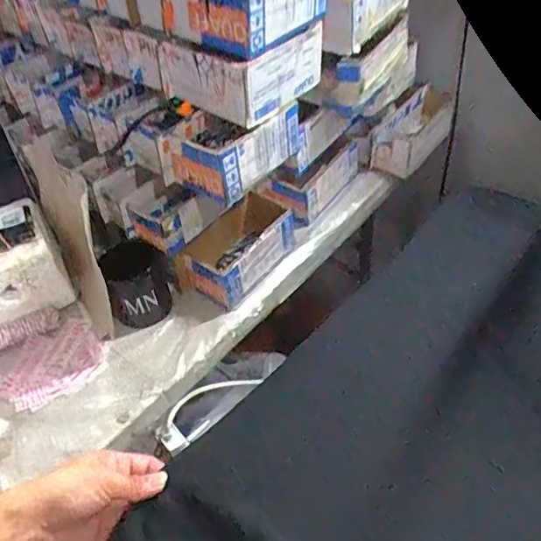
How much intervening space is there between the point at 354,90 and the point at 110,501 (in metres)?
0.621

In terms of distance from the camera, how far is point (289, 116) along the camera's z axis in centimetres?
69.9

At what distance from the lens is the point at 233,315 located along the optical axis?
0.773m

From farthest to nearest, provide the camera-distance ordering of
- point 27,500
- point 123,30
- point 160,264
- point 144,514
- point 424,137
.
point 424,137 → point 160,264 → point 123,30 → point 144,514 → point 27,500

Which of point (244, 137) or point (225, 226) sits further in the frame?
point (225, 226)

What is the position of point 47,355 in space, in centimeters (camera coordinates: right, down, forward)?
(-31.5, 12.1, 76.7)

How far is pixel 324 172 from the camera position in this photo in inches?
34.44

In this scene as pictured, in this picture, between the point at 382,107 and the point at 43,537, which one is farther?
the point at 382,107

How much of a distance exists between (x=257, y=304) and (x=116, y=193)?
0.877 ft

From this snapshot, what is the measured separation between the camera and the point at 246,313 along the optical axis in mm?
780

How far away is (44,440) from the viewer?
0.679 m

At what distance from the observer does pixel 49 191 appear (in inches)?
31.89

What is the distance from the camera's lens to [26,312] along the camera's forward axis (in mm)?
807

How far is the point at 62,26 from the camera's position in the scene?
79.1cm

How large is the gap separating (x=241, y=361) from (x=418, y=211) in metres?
0.467

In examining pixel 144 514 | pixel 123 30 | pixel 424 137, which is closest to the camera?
pixel 144 514

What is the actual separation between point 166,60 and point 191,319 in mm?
349

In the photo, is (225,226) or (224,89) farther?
(225,226)

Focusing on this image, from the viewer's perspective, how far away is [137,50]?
0.690 meters

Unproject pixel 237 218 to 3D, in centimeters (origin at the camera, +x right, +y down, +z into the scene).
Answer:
(-5.1, -8.0, 83.5)

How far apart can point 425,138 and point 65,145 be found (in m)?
0.595

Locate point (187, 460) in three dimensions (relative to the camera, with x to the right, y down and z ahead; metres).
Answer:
(-0.076, 0.175, 0.499)

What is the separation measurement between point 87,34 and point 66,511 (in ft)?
1.915
